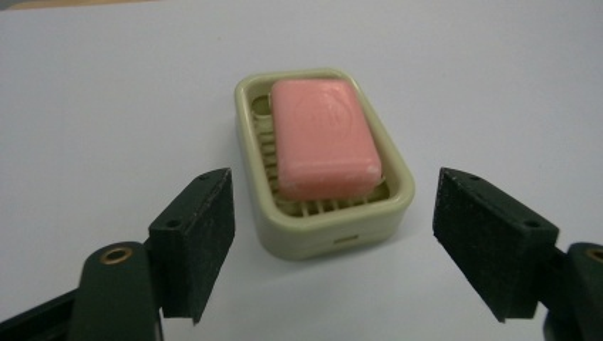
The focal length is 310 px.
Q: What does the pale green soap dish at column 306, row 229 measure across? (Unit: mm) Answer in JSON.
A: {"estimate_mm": 85}
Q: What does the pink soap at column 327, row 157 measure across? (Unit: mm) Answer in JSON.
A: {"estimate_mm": 50}
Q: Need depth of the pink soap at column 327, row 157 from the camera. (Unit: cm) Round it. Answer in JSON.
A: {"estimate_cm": 15}
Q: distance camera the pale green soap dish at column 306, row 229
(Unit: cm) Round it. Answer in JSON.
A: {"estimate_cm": 15}
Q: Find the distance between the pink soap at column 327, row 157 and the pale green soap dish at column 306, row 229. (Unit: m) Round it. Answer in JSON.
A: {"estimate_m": 0.04}
